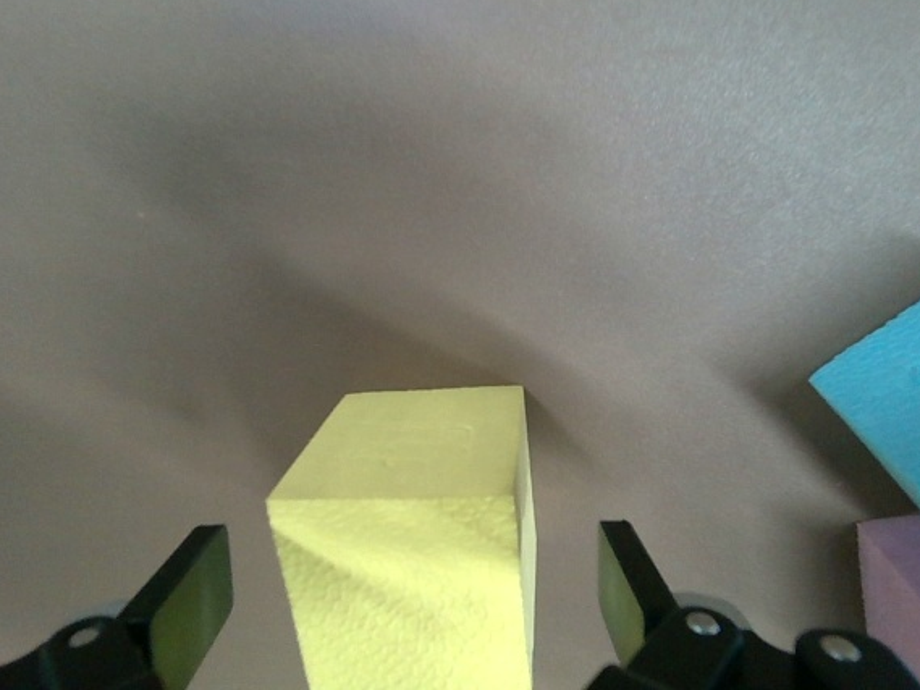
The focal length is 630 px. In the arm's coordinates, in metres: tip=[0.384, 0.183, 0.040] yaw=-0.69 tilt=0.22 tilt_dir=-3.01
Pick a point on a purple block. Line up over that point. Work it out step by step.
Purple block: at (914, 569)
Where the gripper would land: (415, 532)
Gap right in the image ≈ 0.136 m
Gap up in the image ≈ -0.017 m
Image right, in the arm's axes = (cos(yaw), sin(yaw)) = (cos(-0.69), sin(-0.69)) = (0.771, -0.637)
Image up, in the arm's axes = (-sin(yaw), cos(yaw)) = (0.637, 0.771)
Move = gap right × image right + gap up × image up = 0.136 × (0.771, -0.637) + (-0.017) × (0.637, 0.771) = (0.094, -0.100) m
Goal = tip + move = (0.384, 0.183) + (0.094, -0.100) = (0.478, 0.083) m
Length of the move = √(0.094² + (-0.100)²) = 0.137 m
Lined up already (within 0.02 m)? 0.137 ≥ 0.02, so no
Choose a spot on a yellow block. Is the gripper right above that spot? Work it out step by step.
Yellow block: at (405, 521)
Where the gripper would land: (415, 532)
Gap right in the image ≈ 0.004 m
Gap up in the image ≈ 0.022 m
Image right, in the arm's axes = (cos(yaw), sin(yaw)) = (cos(-0.69), sin(-0.69)) = (0.771, -0.637)
Image up, in the arm's axes = (-sin(yaw), cos(yaw)) = (0.637, 0.771)
Move = gap right × image right + gap up × image up = 0.004 × (0.771, -0.637) + 0.022 × (0.637, 0.771) = (0.017, 0.014) m
Goal = tip + move = (0.384, 0.183) + (0.017, 0.014) = (0.401, 0.197) m
Length of the move = √(0.017² + 0.014²) = 0.022 m
Lined up (within 0.02 m)? 0.022 ≥ 0.02, so no
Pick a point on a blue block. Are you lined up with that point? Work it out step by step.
Blue block: at (899, 383)
Where the gripper would land: (415, 532)
Gap right in the image ≈ 0.122 m
Gap up in the image ≈ 0.039 m
Image right, in the arm's axes = (cos(yaw), sin(yaw)) = (cos(-0.69), sin(-0.69)) = (0.771, -0.637)
Image up, in the arm's axes = (-sin(yaw), cos(yaw)) = (0.637, 0.771)
Move = gap right × image right + gap up × image up = 0.122 × (0.771, -0.637) + 0.039 × (0.637, 0.771) = (0.119, -0.048) m
Goal = tip + move = (0.384, 0.183) + (0.119, -0.048) = (0.503, 0.135) m
Length of the move = √(0.119² + (-0.048)²) = 0.128 m
Lined up (within 0.02 m)? 0.128 ≥ 0.02, so no
